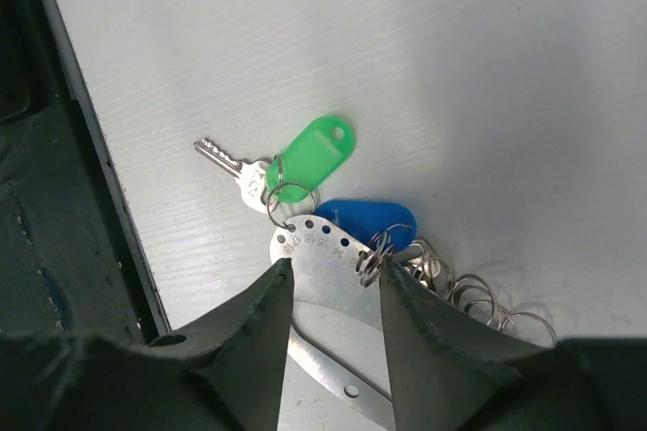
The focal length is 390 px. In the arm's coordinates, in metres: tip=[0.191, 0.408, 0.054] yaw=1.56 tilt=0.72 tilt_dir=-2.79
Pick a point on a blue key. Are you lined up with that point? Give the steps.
Blue key: at (363, 217)
Going straight down, the gripper lands at: (355, 245)
Offset right in the image ≈ 0.003 m
Offset up in the image ≈ 0.012 m
Image right, in the arm's axes = (cos(yaw), sin(yaw)) = (cos(1.56), sin(1.56)) = (0.011, 1.000)
Image up, in the arm's axes = (-sin(yaw), cos(yaw)) = (-1.000, 0.011)
Move = offset right × image right + offset up × image up = 0.003 × (0.011, 1.000) + 0.012 × (-1.000, 0.011) = (-0.012, 0.003) m
Goal = tip + move = (0.191, 0.408) + (-0.012, 0.003) = (0.179, 0.411) m
Length of the move = √((-0.012)² + 0.003²) = 0.012 m
Lined up (within 0.02 m)? 0.012 < 0.02, so yes
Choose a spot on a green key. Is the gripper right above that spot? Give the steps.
Green key: at (321, 147)
Going straight down, the gripper lands at: (355, 245)
Offset right in the image ≈ -0.016 m
Offset up in the image ≈ 0.043 m
Image right, in the arm's axes = (cos(yaw), sin(yaw)) = (cos(1.56), sin(1.56)) = (0.011, 1.000)
Image up, in the arm's axes = (-sin(yaw), cos(yaw)) = (-1.000, 0.011)
Move = offset right × image right + offset up × image up = -0.016 × (0.011, 1.000) + 0.043 × (-1.000, 0.011) = (-0.043, -0.016) m
Goal = tip + move = (0.191, 0.408) + (-0.043, -0.016) = (0.148, 0.392) m
Length of the move = √((-0.043)² + (-0.016)²) = 0.046 m
Lined up (within 0.02 m)? 0.046 ≥ 0.02, so no
